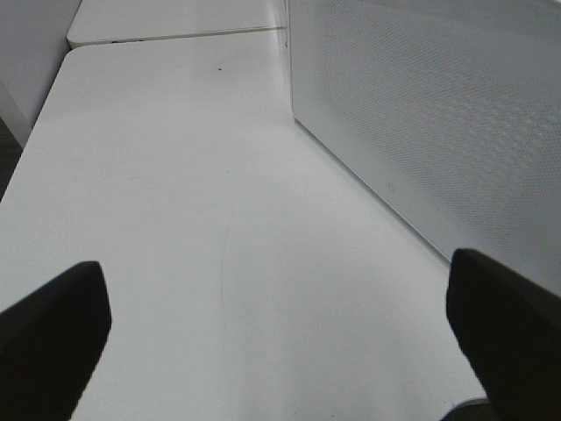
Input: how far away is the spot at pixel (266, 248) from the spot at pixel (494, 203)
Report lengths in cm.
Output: Around 20.6 cm, point to point.
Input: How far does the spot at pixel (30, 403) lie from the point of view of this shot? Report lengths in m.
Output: Somewhere near 0.086 m.
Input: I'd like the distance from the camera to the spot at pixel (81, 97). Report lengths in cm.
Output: Estimated at 61.0 cm.
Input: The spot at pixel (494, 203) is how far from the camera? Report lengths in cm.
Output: About 31.8 cm from the camera.
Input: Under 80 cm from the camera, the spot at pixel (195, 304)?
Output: yes
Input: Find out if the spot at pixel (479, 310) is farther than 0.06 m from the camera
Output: yes
